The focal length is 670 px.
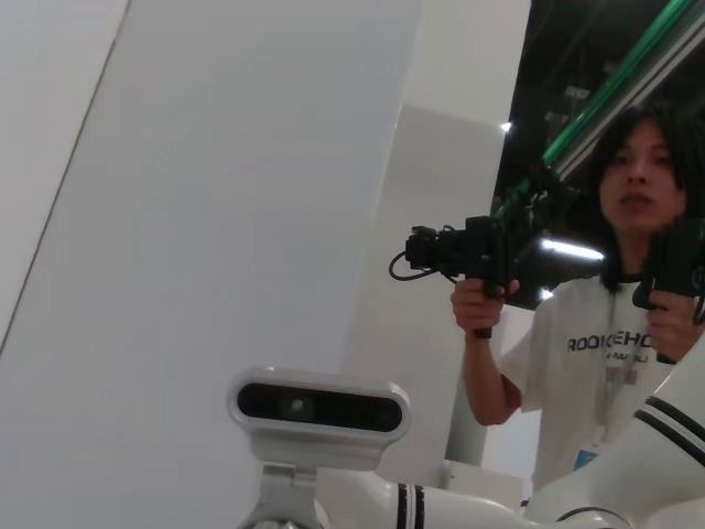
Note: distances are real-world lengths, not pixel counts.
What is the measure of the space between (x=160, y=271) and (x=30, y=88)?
253mm

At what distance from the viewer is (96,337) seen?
81.6 centimetres

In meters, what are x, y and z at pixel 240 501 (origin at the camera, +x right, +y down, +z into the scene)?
(-0.122, 0.275, 0.790)

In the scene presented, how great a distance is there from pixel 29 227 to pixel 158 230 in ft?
0.483

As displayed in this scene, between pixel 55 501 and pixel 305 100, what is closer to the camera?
pixel 55 501

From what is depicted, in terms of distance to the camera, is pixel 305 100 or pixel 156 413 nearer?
pixel 156 413

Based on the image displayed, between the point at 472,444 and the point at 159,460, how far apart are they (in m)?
1.669

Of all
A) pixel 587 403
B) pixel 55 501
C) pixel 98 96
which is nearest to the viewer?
pixel 55 501

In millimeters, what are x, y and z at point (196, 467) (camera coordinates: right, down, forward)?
(-175, 236, 793)

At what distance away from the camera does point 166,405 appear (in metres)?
0.807

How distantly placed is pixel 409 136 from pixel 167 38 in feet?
4.645

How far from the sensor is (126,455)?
2.585 ft

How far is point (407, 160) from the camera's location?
2243mm

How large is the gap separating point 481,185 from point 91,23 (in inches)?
60.89

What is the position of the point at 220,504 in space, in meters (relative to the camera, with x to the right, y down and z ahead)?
(-0.145, 0.276, 0.786)

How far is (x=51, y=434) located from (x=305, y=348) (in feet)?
1.016

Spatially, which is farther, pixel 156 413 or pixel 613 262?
pixel 613 262

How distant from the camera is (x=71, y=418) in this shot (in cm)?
79.1

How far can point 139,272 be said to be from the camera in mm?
844

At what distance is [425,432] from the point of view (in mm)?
1902

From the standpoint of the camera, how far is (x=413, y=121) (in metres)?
2.290

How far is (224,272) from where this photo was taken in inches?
33.71

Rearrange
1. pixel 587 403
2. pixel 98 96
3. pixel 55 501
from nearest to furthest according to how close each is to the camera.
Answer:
pixel 55 501
pixel 98 96
pixel 587 403
